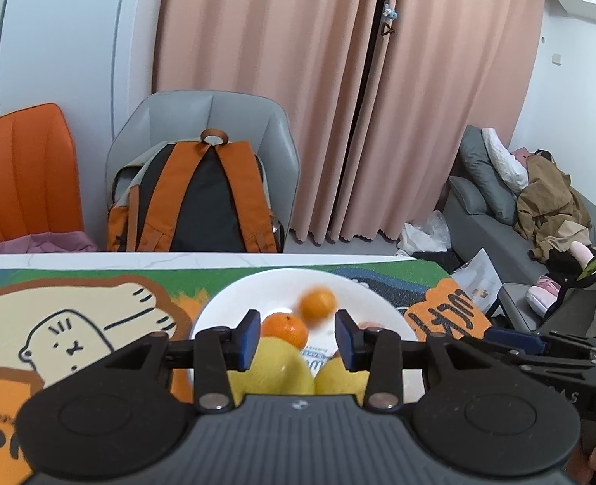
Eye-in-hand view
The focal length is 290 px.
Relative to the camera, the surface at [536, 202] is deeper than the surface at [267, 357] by 120.5 centimeters.
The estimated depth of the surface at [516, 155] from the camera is 167.5 centimeters.
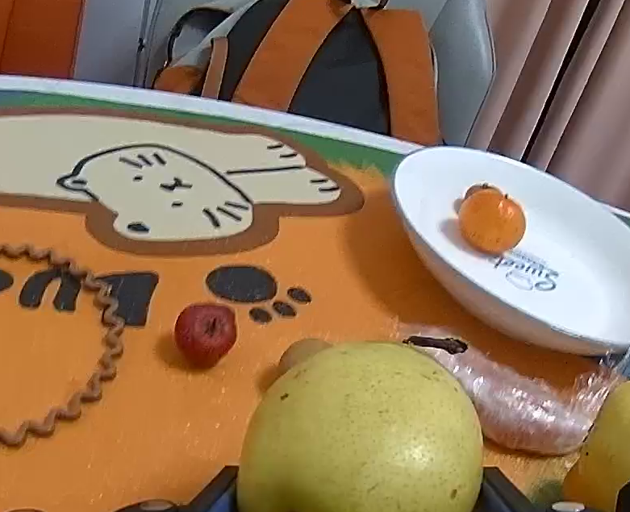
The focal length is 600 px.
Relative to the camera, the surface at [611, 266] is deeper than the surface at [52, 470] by 20.1 centimeters.
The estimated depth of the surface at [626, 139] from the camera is 164.1 centimeters.
